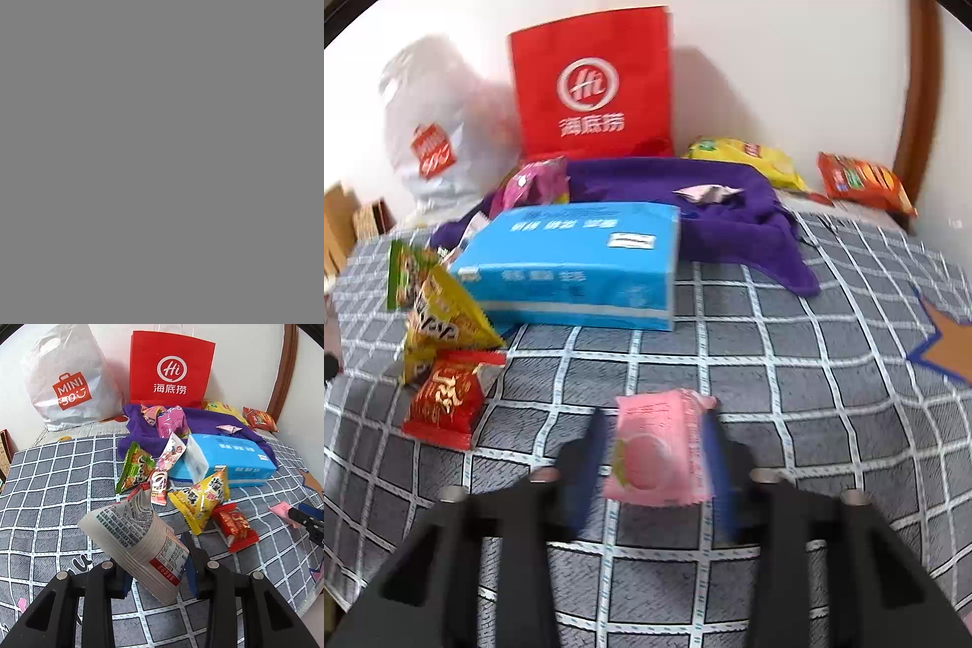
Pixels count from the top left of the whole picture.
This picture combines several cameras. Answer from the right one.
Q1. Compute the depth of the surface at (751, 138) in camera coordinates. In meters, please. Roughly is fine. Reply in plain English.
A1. Seen from the camera, the surface at (751, 138) lies at a depth of 0.46 meters.

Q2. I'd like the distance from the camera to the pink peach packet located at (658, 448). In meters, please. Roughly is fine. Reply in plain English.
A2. The pink peach packet located at (658, 448) is at a depth of 0.10 meters.

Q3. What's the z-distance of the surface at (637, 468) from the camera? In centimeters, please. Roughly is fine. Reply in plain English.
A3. In camera coordinates, the surface at (637, 468) has a depth of 9 centimeters.

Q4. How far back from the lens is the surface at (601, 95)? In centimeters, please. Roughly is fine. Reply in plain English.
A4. The estimated depth of the surface at (601, 95) from the camera is 34 centimeters.

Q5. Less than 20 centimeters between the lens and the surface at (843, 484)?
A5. Yep

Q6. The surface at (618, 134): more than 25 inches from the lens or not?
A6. Nope

